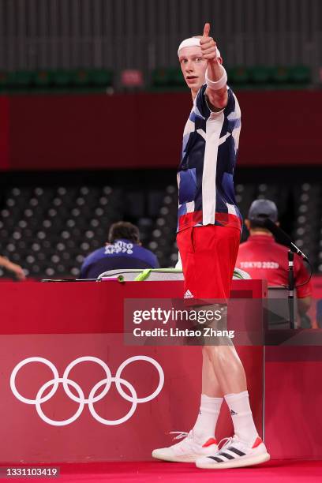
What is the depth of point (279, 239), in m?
8.492
